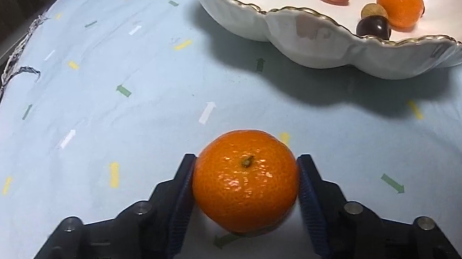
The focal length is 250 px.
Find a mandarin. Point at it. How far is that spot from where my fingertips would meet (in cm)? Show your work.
Where the fingertips would meet: at (246, 161), depth ≈ 13.1 cm
Mandarin: at (246, 173), depth ≈ 9.1 cm
Forward = object depth − fingertip depth = 9.1 − 13.1 = -4.0 cm
Right of the fingertips ≈ 0.0 cm
Down from the fingertips ≈ -0.6 cm
Total distance = √(forward² + right² + down²) = √((-4.0)² + 0.0² + (-0.6)²) = 4.0 cm
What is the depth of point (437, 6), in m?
0.190
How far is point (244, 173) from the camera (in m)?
0.091
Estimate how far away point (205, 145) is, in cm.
13.4
